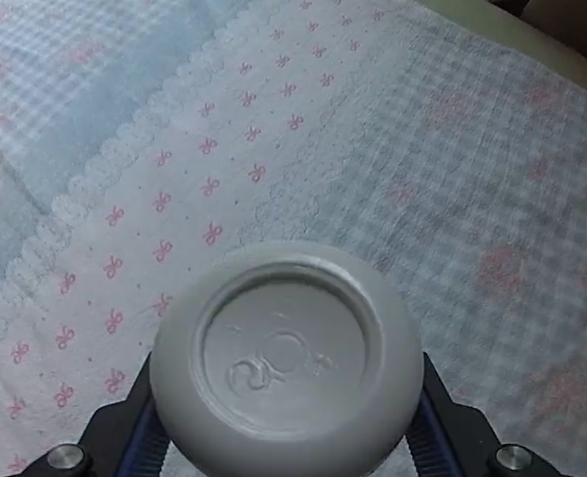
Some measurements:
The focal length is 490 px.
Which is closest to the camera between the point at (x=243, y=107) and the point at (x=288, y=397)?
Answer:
point at (x=288, y=397)
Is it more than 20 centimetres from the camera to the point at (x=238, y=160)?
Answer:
yep
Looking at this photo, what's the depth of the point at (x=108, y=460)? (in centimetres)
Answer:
7.3
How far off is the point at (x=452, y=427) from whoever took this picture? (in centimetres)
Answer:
8.1
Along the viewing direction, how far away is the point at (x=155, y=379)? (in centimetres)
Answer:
8.5
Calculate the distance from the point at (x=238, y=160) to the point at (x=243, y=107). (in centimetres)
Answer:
5.8
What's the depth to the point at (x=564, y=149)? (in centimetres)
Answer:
39.7
